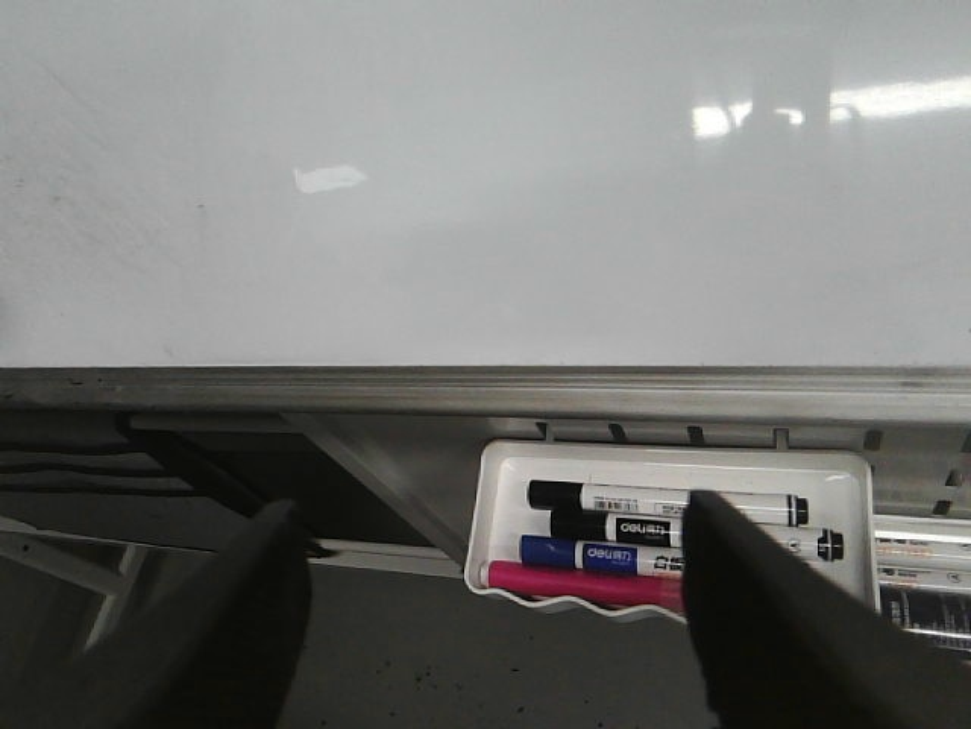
what's the side-to-side gap from the fingers to the marker near (786, 509) right 5.9 inches
If the gripper moves 14 inches in the direction it points, is it still short of the marker near (786, 509), or not? no
